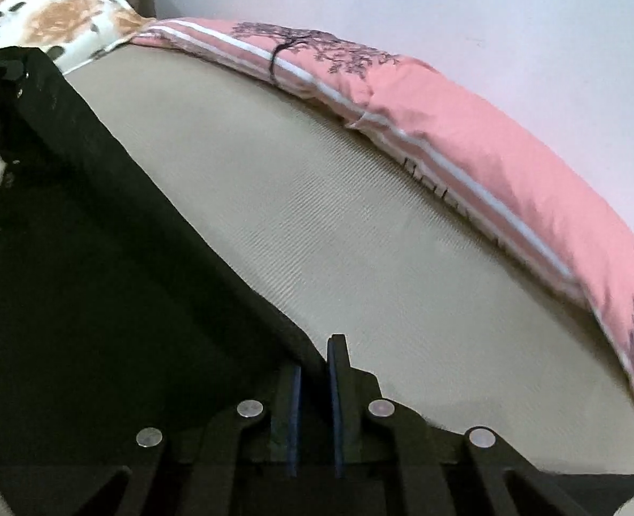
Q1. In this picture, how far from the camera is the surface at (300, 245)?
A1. 27.0 centimeters

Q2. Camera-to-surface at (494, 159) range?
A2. 24.0 centimeters

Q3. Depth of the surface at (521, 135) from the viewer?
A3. 24.5 centimeters

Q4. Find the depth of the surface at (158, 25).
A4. 43.0 centimeters

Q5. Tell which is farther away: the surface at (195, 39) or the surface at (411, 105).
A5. the surface at (195, 39)

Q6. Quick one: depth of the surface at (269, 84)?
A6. 37.8 centimeters

